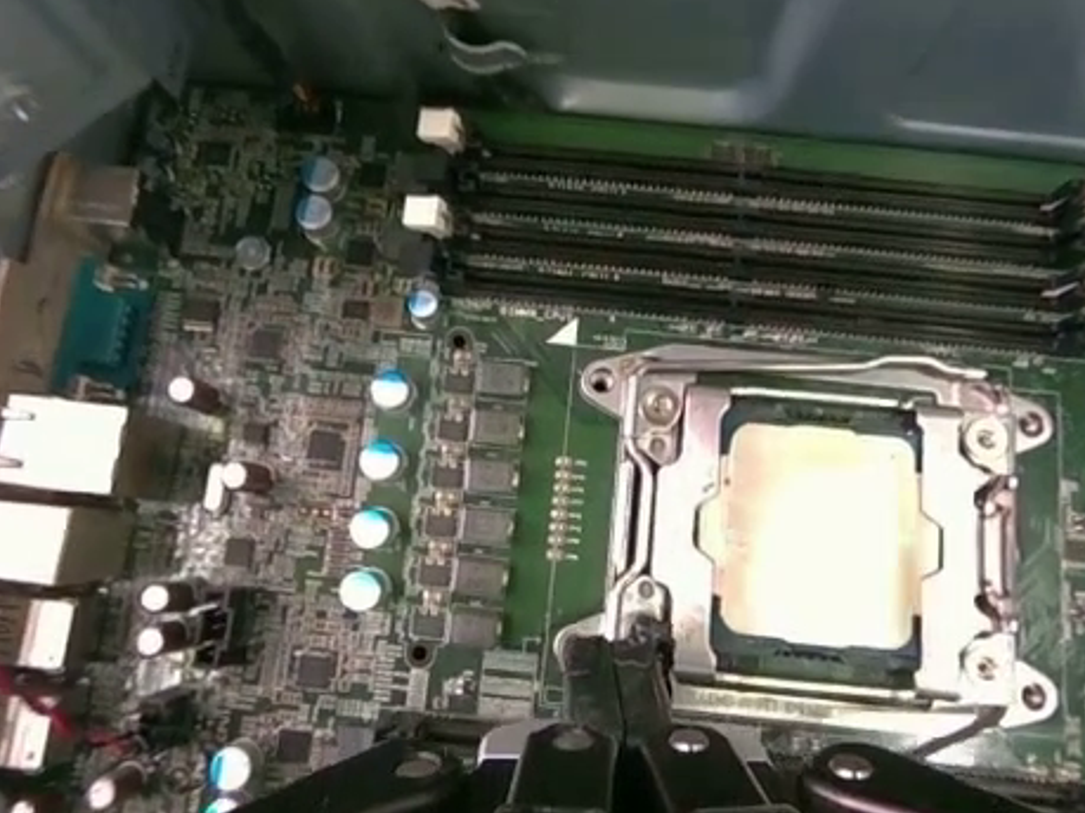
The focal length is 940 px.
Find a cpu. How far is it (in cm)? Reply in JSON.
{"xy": [819, 535], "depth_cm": 19.3}
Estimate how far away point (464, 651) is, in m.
0.195
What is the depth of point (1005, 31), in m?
0.176
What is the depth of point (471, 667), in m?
0.194
